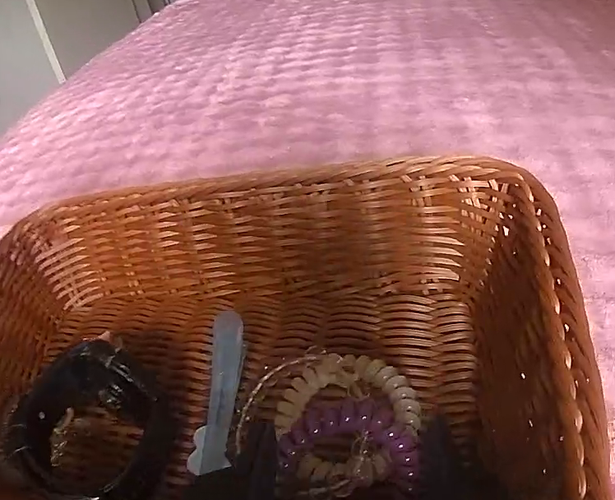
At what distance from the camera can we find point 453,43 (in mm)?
514

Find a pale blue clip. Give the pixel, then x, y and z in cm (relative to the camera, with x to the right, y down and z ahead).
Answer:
(222, 390), at (-3.4, 5.5, 19.4)

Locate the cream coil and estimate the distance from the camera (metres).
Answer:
[353, 378], 0.190 metres

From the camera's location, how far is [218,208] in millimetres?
252

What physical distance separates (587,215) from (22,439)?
0.304 m

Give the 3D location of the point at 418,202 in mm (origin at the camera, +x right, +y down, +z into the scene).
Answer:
(50, -22, 227)

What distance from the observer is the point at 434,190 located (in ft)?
0.732

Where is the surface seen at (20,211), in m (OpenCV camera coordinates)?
(-0.276, -0.044, 0.431)

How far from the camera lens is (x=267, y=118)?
0.437 m

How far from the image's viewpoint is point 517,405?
15.3 centimetres

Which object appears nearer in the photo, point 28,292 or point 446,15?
point 28,292

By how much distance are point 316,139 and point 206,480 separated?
0.324m

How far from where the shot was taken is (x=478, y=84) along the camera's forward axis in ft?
1.378

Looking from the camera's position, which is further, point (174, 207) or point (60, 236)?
point (60, 236)

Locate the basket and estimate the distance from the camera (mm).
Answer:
[271, 238], 251 mm

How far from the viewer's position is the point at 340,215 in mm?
238

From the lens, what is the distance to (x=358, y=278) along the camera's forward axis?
246 mm

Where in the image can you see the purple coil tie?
[344, 436]

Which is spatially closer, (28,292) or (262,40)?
(28,292)

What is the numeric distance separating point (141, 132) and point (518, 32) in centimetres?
43.4
